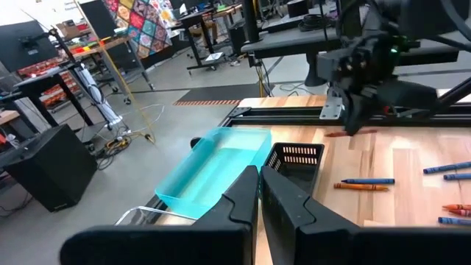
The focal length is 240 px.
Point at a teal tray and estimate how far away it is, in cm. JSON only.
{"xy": [232, 148], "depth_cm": 68.0}
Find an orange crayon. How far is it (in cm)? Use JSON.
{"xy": [365, 187], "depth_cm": 44.3}
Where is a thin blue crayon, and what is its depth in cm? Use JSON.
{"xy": [444, 220], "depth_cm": 35.6}
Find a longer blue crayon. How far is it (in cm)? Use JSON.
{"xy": [350, 180], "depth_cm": 46.6}
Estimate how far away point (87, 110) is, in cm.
403.6
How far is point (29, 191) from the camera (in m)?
2.011
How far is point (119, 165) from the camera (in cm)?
256.9
